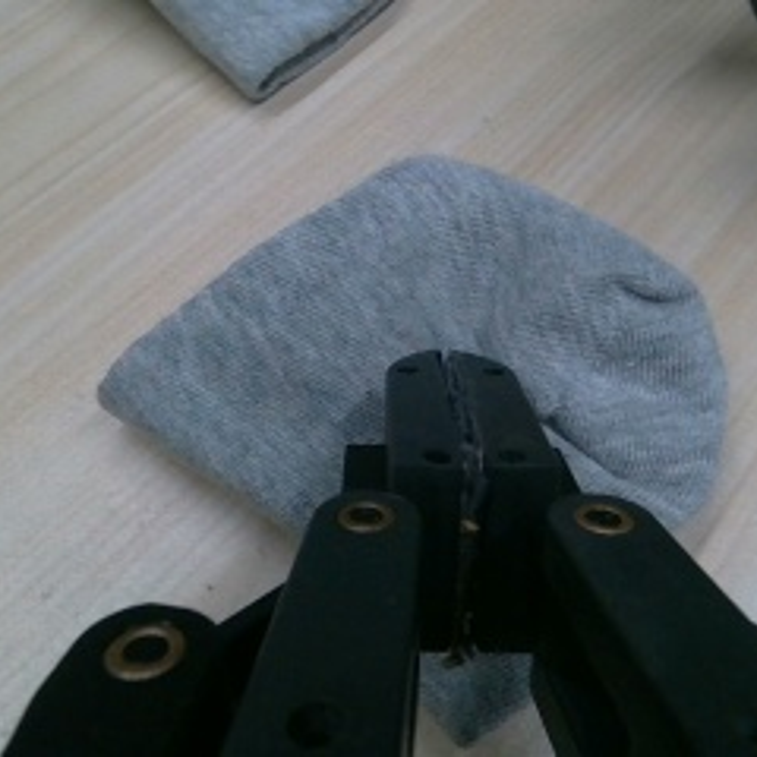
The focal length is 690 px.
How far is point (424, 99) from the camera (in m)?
0.159
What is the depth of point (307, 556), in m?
0.062
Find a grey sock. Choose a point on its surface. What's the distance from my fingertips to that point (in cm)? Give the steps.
Where the fingertips would meet: at (450, 418), depth ≈ 11.2 cm
Grey sock: at (446, 260), depth ≈ 10.6 cm
Ahead = object depth - fingertip depth = 10.6 - 11.2 = -0.6 cm
Right of the fingertips ≈ -0.1 cm
Down from the fingertips ≈ -2.5 cm
Straight-line distance = √(ahead² + right² + down²) = √((-0.6)² + (-0.1)² + (-2.5)²) = 2.6 cm
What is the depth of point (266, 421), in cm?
9.5
